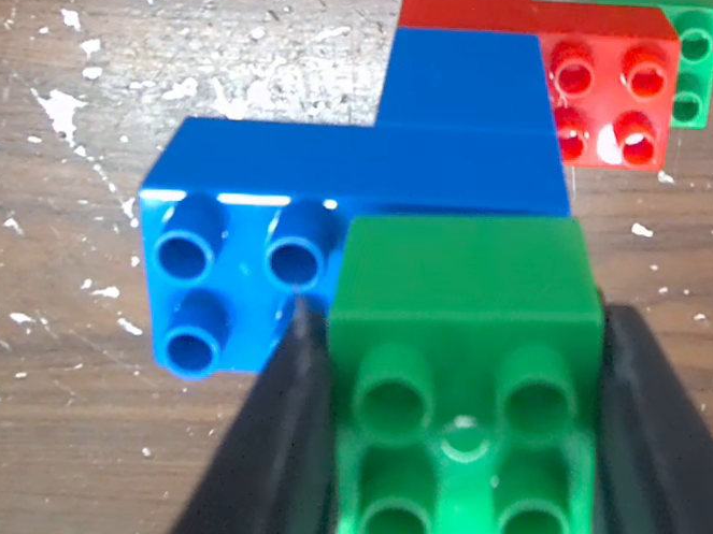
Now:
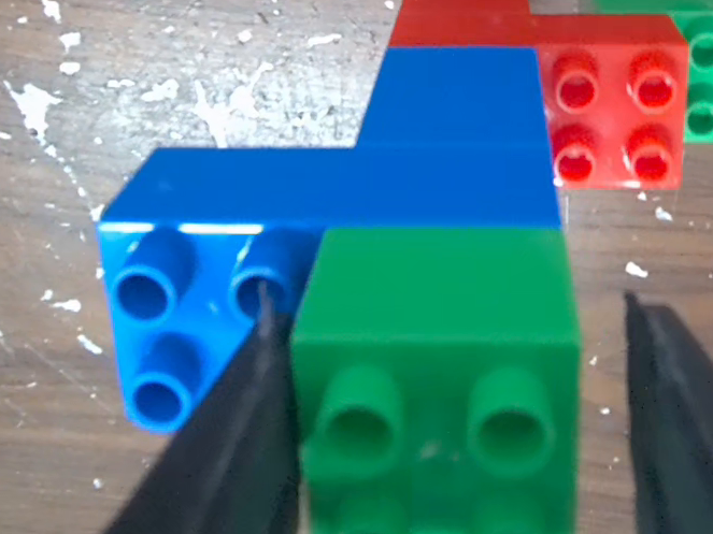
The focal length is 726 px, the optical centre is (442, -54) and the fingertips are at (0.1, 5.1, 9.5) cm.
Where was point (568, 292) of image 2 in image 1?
[582, 263]
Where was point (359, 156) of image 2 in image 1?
[378, 133]
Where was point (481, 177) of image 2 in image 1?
[493, 156]
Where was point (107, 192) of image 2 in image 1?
[136, 184]
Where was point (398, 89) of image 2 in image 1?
[410, 71]
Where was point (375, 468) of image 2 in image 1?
[407, 440]
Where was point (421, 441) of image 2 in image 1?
[451, 413]
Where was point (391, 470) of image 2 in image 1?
[422, 441]
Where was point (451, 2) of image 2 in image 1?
out of view
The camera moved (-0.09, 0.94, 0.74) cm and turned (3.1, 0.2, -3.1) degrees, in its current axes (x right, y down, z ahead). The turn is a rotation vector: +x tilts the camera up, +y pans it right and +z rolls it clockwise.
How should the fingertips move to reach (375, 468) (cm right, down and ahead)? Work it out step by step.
Match in image 1: (407, 440)
Lens distortion: small, but non-square pixels can throw off triangulation
Estimated depth ~ 7.5 cm
Right of the camera ~ -0.7 cm
Down from the camera ~ 5.1 cm
From the fingertips = (right, down, depth) - fingertips = (-0.7, 5.1, 7.5) - (0.1, 5.1, 9.5) = (-0.8, 0.0, -2.0) cm
Between the fingers? yes
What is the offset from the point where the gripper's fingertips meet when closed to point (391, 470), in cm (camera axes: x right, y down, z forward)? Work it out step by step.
Match in image 1: (422, 441)
Lens distortion: small, but non-square pixels can throw off triangulation
Estimated depth ~ 7.8 cm
Right of the camera ~ -0.6 cm
Down from the camera ~ 5.2 cm
From the fingertips = (right, down, depth) - fingertips = (-0.6, 5.2, 7.8) - (0.1, 5.1, 9.5) = (-0.7, 0.1, -1.7) cm
Between the fingers? yes
